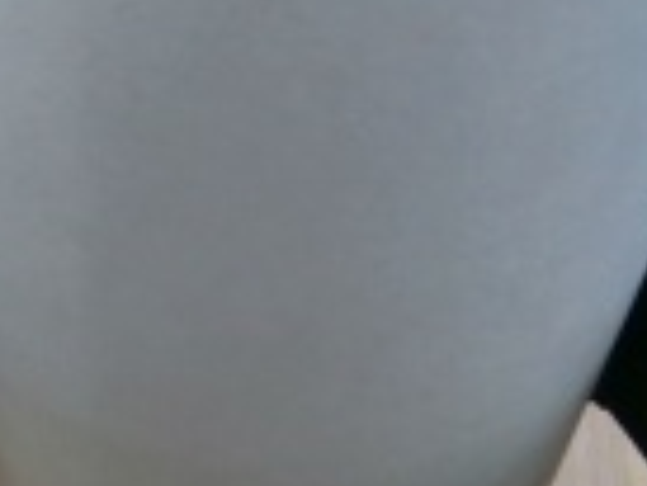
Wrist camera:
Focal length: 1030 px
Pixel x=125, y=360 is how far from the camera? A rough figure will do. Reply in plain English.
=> In this image, the depth of pixel x=125, y=360 is roughly 0.07 meters.
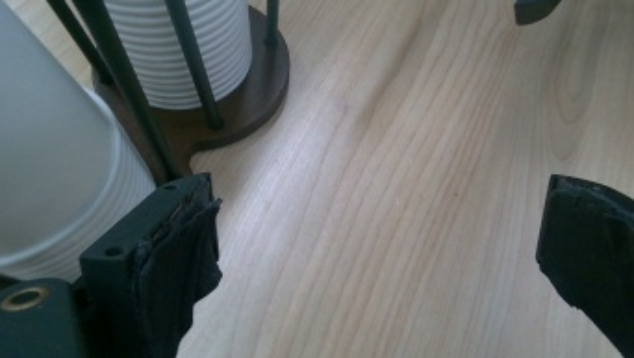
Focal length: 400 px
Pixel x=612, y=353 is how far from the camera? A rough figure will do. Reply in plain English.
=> In this image, the depth of pixel x=612, y=353 is roughly 0.18 meters.
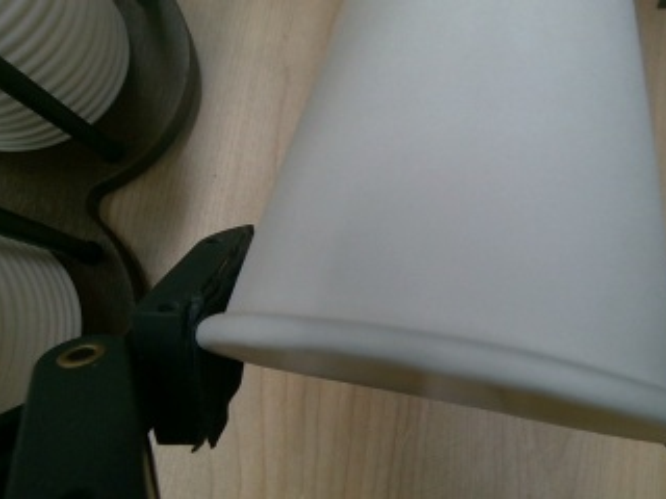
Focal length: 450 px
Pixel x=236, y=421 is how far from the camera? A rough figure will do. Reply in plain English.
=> In this image, the depth of pixel x=236, y=421 is roughly 0.17 meters.
